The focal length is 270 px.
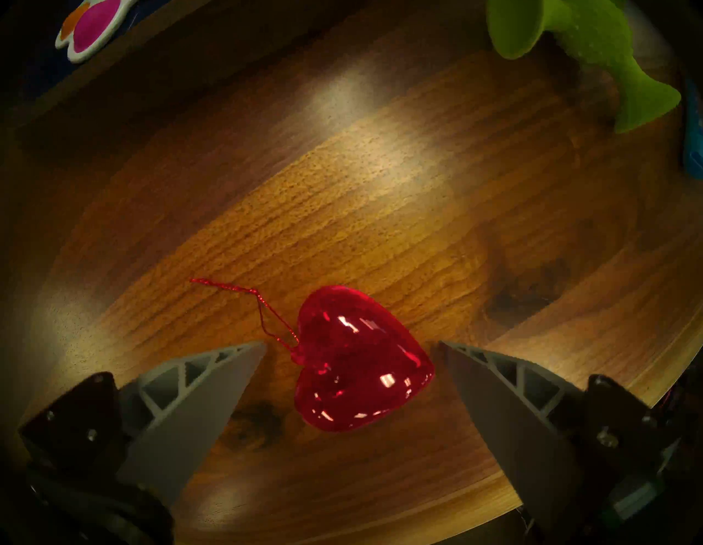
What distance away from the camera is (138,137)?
4.82 inches

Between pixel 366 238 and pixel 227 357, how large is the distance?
7.7 cm

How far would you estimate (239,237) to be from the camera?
0.127 meters

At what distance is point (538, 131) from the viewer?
0.115 m

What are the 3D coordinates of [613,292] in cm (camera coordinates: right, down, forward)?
(14.4, 1.0, 12.3)

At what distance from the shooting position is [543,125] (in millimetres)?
114

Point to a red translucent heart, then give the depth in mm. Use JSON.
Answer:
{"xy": [357, 361], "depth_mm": 107}

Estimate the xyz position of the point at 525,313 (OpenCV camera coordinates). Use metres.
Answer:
(0.088, 0.020, 0.127)

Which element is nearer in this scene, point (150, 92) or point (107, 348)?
point (150, 92)

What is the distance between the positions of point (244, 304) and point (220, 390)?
5.5 centimetres

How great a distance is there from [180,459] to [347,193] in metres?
0.116

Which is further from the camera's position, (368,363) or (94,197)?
(94,197)

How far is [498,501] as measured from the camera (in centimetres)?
14.3

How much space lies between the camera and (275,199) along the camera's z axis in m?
0.124

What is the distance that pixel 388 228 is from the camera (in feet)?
0.407

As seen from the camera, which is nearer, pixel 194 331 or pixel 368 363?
pixel 368 363

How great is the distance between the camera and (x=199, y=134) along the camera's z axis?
0.121m

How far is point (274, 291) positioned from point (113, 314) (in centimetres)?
10.4
